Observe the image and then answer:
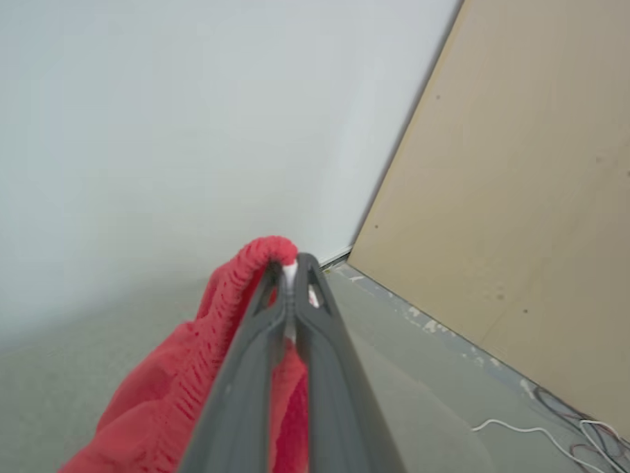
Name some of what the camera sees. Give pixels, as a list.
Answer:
- red garment (153, 406)

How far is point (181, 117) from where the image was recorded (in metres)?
0.537

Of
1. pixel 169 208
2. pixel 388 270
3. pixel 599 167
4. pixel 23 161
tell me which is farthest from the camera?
pixel 388 270

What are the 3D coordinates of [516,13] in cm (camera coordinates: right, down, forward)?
(52.9, -58.5, 93.3)

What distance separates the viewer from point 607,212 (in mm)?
907

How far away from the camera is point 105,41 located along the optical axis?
0.403m

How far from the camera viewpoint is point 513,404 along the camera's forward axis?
1.011 meters

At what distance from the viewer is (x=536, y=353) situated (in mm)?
1091

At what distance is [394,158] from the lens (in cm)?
122.0

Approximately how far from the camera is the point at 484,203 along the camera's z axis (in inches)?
42.32

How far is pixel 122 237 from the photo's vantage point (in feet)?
1.768

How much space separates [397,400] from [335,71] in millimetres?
697

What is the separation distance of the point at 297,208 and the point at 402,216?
46.2cm

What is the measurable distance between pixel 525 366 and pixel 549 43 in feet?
3.115

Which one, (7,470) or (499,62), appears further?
(499,62)

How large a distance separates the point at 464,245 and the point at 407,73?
570 millimetres

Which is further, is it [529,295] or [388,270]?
[388,270]

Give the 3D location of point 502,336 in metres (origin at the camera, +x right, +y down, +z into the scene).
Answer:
(0.621, 0.330, 1.134)
